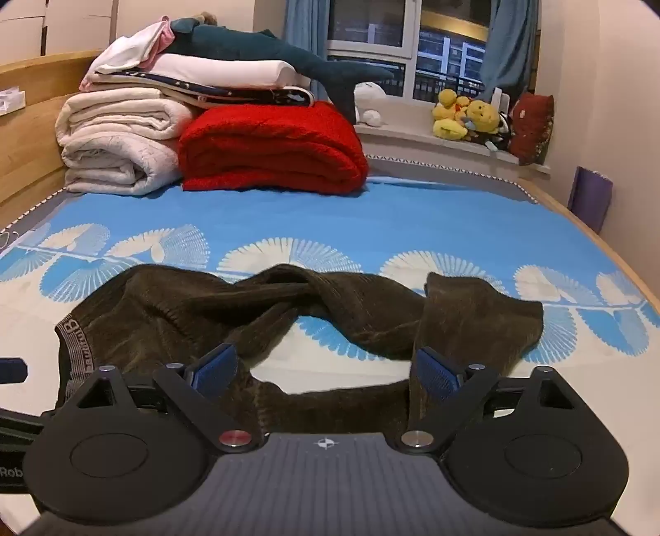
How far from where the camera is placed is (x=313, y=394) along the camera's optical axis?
289 mm

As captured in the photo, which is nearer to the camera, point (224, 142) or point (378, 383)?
point (378, 383)

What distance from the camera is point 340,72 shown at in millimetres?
823

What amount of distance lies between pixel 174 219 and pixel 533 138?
1.507 m

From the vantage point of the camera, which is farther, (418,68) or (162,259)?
(418,68)

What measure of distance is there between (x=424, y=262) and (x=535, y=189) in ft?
3.296

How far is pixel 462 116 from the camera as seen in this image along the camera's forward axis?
123.1 cm

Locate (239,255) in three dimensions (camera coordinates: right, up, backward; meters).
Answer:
(-0.174, 0.044, -0.597)

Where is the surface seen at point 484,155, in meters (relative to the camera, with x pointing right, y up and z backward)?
(0.731, 0.565, -1.224)

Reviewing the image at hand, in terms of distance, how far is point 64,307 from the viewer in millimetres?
412

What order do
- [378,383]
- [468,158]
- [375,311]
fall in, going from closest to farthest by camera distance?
[378,383] → [375,311] → [468,158]

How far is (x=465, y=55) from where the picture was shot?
1.596m

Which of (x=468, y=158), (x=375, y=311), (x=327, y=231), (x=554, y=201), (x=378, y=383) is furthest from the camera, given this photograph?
(x=468, y=158)

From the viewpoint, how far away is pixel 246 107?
79.5cm

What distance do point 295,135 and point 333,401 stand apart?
69.0 centimetres

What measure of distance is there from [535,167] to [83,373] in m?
1.756

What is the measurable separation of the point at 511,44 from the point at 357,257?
6.177 ft

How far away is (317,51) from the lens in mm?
1533

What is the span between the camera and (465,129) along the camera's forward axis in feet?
3.930

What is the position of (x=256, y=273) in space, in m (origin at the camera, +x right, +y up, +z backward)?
(-0.128, 0.006, -0.547)

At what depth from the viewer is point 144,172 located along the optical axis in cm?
84.0

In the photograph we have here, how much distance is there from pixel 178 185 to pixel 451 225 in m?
0.856
